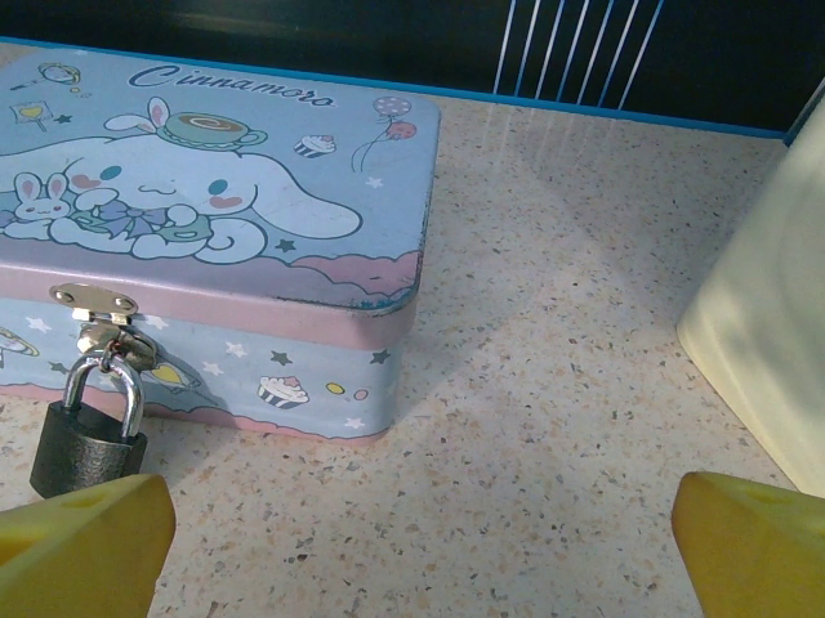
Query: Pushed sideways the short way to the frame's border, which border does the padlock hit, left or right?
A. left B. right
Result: A
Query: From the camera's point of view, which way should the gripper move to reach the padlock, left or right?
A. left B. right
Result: A
